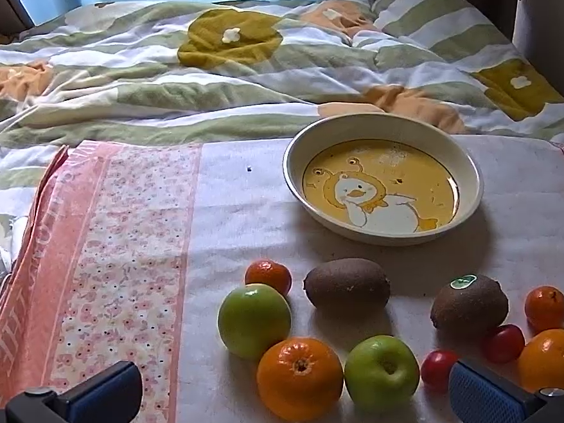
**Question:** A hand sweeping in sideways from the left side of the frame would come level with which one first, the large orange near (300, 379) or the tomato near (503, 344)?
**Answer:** The large orange.

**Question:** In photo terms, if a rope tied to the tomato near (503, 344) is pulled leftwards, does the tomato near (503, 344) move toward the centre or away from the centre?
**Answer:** Toward the centre.

